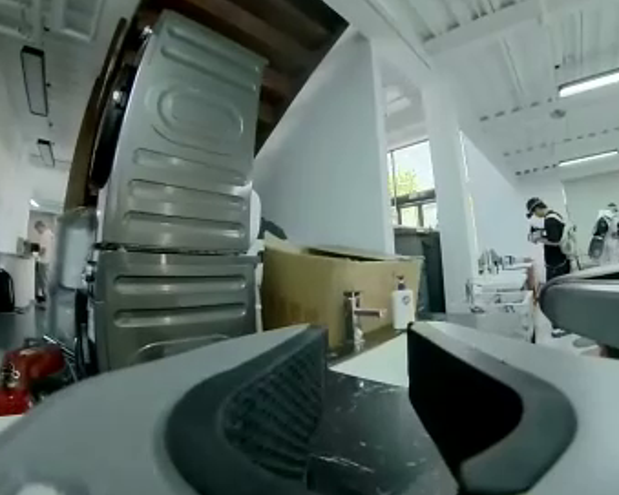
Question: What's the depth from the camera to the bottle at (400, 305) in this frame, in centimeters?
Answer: 100.2 centimeters

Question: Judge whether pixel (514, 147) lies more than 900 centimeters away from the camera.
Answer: no

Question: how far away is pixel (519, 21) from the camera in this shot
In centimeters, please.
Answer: 116.7 centimeters

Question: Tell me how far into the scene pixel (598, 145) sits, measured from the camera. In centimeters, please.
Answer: 303.0 centimeters

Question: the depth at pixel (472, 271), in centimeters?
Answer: 188.4 centimeters

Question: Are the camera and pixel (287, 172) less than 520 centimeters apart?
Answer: yes

